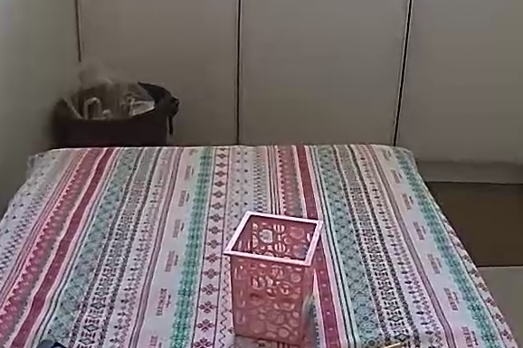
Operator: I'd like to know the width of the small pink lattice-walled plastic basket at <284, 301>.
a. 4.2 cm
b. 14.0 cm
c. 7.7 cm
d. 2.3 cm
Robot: c. 7.7 cm
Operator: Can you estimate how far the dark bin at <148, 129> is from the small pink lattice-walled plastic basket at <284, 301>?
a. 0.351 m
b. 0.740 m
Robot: b. 0.740 m
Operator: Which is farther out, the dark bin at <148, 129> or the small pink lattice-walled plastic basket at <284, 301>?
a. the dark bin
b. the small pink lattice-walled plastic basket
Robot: a. the dark bin
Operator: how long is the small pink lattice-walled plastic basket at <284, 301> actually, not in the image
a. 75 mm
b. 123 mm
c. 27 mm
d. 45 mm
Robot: b. 123 mm
